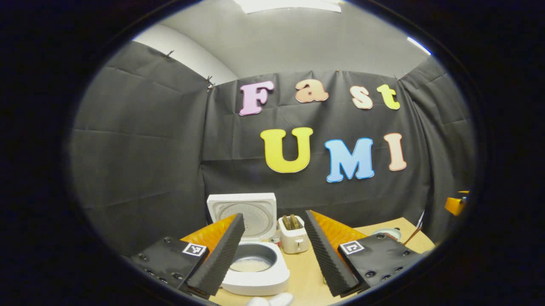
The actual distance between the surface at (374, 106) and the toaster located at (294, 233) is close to 1.171 m.
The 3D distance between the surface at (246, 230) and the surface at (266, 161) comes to 0.578 m.
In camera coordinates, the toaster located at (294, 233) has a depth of 0.545 m.
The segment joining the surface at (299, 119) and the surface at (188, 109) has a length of 0.933 m.
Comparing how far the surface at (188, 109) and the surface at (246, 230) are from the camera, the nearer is the surface at (246, 230).
